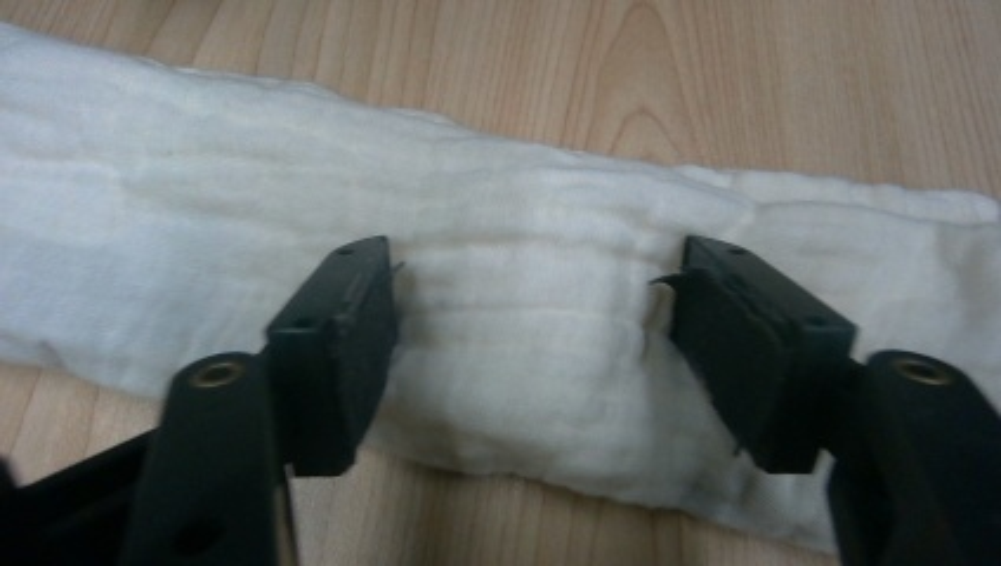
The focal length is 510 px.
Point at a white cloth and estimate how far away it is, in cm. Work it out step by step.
Location: (190, 178)
Endpoints: (456, 467), (512, 141)
Size in pixels = √((512 − 456)² + (467 − 141)²) = 331 px
True size ≈ 6.3 cm
Distance from the camera = focal length × true size ÷ size in pixels = 510 × 6.3 ÷ 331 = 9.7 cm
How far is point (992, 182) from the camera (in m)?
0.122
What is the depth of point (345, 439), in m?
0.068
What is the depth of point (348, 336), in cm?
7.0
